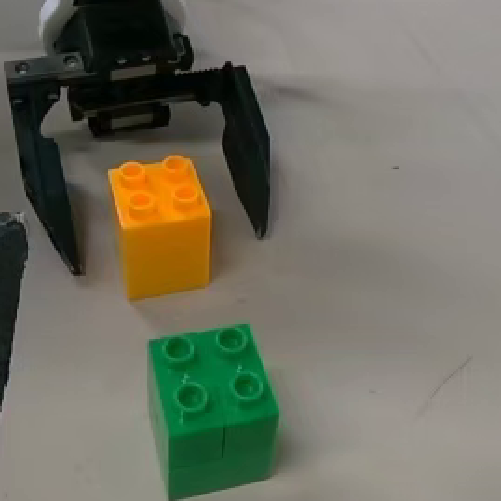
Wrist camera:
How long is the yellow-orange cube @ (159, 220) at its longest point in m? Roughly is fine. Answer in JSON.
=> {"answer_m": 0.05}
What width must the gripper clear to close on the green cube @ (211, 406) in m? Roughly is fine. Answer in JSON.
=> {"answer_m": 0.03}
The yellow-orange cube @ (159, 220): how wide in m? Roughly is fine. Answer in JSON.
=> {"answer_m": 0.03}
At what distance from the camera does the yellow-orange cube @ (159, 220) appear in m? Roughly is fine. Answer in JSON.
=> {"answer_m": 0.26}
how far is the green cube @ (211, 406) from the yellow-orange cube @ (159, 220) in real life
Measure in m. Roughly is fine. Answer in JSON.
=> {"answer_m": 0.07}
